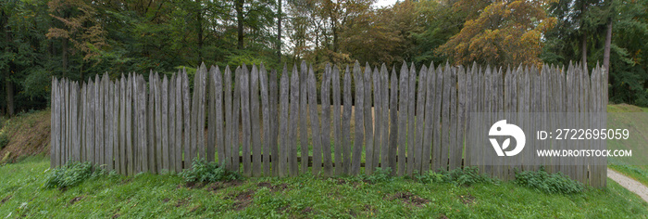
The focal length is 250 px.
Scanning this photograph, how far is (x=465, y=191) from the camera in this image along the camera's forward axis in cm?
346

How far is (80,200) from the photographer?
369cm

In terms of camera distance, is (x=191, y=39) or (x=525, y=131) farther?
(x=191, y=39)

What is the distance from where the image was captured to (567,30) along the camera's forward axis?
1684cm

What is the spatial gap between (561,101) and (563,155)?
0.88 meters

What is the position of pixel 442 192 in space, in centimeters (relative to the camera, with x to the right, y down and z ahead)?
(158, 111, 341)

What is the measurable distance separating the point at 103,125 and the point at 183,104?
1843 mm

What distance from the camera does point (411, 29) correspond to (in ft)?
54.9

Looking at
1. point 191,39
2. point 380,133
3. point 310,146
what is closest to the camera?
point 380,133

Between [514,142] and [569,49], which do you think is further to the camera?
[569,49]

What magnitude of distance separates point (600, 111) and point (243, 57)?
874 centimetres

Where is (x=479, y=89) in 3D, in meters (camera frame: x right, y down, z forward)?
(2.41, -0.31, 3.92)

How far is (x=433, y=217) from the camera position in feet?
9.26

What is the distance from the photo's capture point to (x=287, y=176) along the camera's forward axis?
391 cm

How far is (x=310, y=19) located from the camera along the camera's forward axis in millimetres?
13133

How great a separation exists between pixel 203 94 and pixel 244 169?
4.34ft

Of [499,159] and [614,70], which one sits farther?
[614,70]

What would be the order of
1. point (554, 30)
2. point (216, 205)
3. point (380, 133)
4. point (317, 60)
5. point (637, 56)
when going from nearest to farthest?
point (216, 205) < point (380, 133) < point (317, 60) < point (554, 30) < point (637, 56)

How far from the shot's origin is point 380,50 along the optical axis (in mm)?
13859

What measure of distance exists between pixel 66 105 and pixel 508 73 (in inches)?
314

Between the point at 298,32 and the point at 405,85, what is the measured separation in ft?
41.9

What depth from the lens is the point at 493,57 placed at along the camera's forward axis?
10.4 meters

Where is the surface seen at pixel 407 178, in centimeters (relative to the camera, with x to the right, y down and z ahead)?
(128, 106, 389)
